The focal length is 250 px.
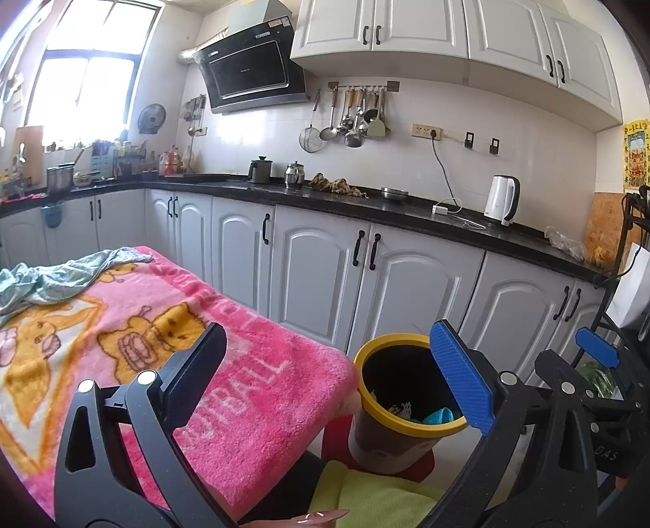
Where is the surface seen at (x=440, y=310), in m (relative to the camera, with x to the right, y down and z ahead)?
(0.396, 0.177, 0.779)

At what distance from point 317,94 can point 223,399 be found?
1592mm

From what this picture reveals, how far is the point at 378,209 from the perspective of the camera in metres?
0.79

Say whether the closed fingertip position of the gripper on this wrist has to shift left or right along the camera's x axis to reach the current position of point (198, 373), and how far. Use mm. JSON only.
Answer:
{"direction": "left", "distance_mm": 49}

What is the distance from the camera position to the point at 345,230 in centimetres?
86.4

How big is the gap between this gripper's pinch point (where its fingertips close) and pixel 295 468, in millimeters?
260

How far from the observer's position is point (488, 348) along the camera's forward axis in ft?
2.37

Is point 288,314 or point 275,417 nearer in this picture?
point 275,417

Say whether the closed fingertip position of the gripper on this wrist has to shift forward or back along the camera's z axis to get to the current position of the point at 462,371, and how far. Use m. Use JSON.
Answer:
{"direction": "back", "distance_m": 0.053}

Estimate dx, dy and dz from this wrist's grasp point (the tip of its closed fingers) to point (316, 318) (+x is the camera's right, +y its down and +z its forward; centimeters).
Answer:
(-3.6, 21.2, 88.7)

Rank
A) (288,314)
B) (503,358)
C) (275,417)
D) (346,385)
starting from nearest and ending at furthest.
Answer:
(275,417)
(346,385)
(503,358)
(288,314)

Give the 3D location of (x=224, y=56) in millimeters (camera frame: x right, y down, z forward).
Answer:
(-694, -1389, 1195)

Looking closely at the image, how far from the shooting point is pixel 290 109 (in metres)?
1.42

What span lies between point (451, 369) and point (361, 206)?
756 mm

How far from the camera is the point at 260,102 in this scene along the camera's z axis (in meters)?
1.43

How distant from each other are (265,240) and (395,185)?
2.437ft

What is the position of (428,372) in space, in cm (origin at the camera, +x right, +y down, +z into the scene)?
(24.2, 26.6, 50.8)

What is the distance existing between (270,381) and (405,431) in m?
0.21

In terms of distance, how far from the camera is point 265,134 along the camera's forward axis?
60.69 inches

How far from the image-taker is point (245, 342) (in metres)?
0.38

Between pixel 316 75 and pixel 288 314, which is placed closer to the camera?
pixel 288 314

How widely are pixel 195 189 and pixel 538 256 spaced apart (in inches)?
59.27

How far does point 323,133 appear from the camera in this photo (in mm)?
1350

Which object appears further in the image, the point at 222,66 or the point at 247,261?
the point at 222,66

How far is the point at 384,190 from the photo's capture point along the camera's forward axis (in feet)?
3.82

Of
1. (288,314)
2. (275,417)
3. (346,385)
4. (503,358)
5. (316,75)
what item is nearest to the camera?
(275,417)

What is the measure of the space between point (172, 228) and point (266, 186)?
672 mm
